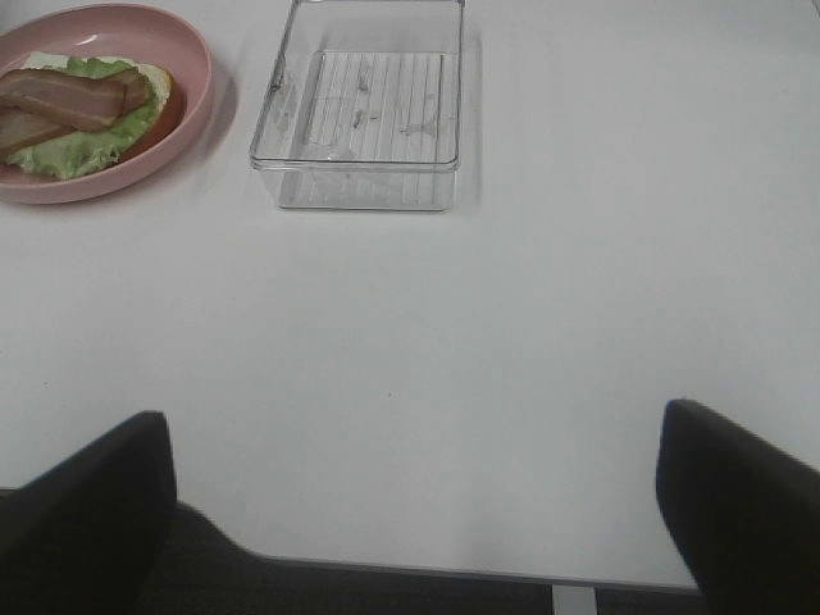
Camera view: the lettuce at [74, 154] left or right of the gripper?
Left.
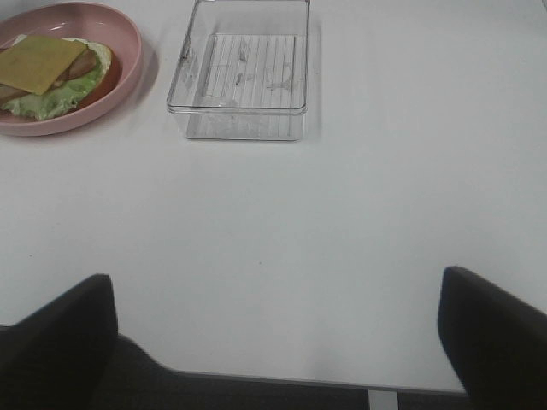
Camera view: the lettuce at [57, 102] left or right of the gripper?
Left.
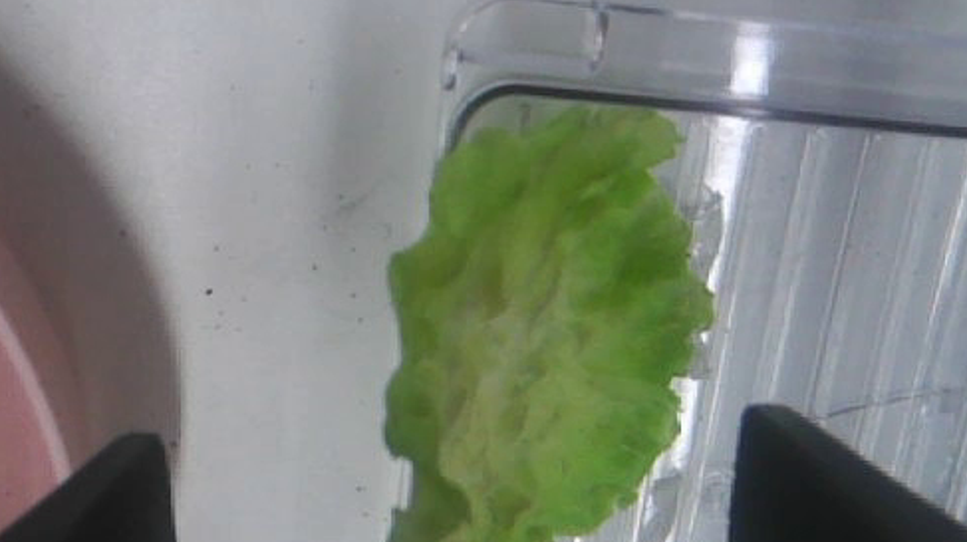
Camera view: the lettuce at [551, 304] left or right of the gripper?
Right.
